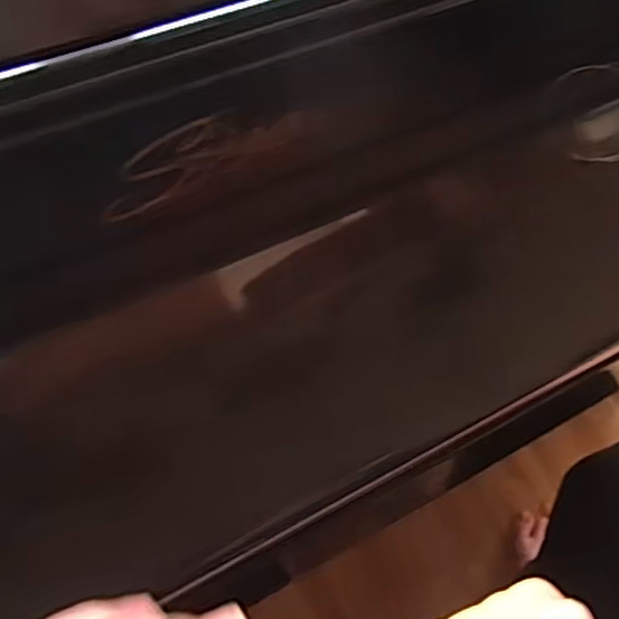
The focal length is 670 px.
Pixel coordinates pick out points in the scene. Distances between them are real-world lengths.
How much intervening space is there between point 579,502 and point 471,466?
0.684ft

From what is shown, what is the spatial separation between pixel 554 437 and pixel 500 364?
398 mm

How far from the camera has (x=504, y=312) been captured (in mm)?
1461

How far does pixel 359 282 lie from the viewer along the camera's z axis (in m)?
1.479

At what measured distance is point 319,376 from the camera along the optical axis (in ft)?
4.923

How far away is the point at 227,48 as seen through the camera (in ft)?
1.234

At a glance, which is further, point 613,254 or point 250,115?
point 613,254

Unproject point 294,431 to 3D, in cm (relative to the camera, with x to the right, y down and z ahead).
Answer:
(-1.0, 24.9, 149.9)

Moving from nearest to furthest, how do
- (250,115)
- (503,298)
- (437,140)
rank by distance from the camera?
1. (250,115)
2. (437,140)
3. (503,298)

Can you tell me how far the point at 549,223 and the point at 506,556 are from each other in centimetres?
68.6

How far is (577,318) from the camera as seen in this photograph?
138.6cm

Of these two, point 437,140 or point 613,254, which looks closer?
point 437,140

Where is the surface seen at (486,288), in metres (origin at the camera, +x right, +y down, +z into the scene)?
(0.403, -0.050, 1.460)

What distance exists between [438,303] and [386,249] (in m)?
0.173

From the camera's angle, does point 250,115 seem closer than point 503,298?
Yes

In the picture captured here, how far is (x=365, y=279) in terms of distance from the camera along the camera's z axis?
1477mm

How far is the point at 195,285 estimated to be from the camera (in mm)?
1372

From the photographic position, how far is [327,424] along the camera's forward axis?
1.512m

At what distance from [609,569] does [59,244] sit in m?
0.514

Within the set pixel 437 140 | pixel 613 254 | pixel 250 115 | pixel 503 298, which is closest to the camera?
pixel 250 115

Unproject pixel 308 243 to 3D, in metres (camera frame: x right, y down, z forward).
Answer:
(0.012, -0.145, 1.439)

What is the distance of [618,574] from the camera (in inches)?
22.03

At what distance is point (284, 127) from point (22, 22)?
0.574 m
